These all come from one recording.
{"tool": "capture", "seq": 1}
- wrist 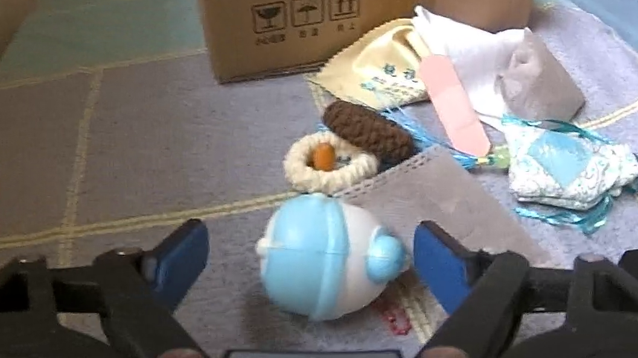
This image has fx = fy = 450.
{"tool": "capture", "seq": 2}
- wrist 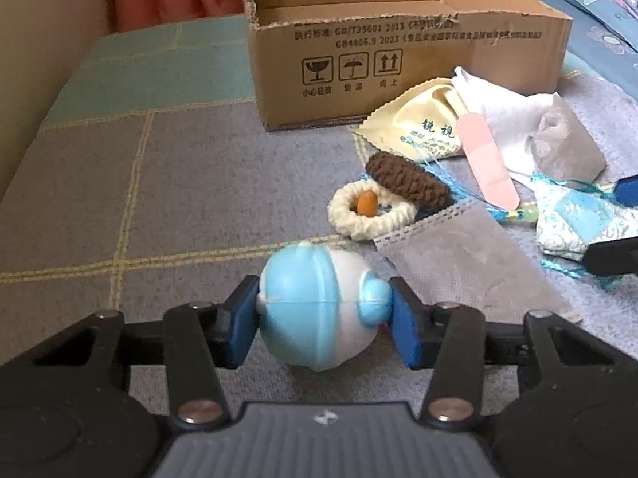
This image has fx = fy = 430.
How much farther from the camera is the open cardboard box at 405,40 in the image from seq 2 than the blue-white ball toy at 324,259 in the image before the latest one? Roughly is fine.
12 centimetres.

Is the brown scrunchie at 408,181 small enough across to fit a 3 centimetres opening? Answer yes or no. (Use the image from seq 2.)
Yes.

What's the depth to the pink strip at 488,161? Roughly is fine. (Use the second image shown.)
24 centimetres.

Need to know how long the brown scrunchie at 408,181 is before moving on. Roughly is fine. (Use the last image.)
5 centimetres.

